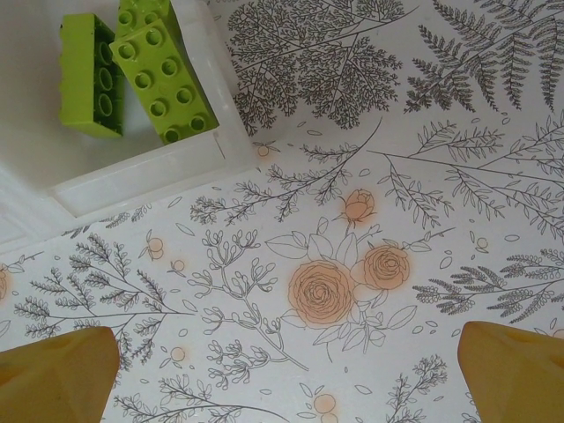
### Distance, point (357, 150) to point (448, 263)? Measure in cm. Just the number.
8.6

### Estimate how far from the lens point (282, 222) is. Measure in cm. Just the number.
21.1

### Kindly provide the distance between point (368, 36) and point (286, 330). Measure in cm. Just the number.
18.7

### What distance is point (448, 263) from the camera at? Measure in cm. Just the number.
19.9

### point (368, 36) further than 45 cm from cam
No.

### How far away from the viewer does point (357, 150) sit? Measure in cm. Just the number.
20.8

